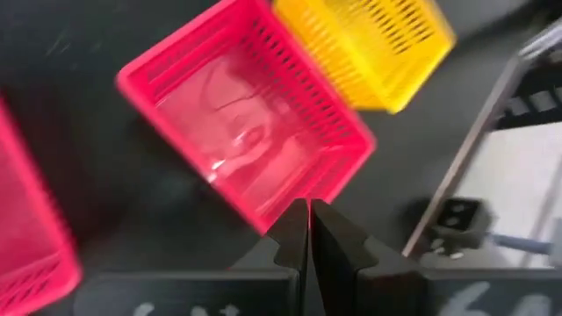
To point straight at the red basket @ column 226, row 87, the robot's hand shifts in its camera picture up.
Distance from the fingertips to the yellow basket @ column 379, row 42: 26.5 cm.
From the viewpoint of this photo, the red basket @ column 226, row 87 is 23.7 cm away.
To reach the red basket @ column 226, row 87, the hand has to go left.
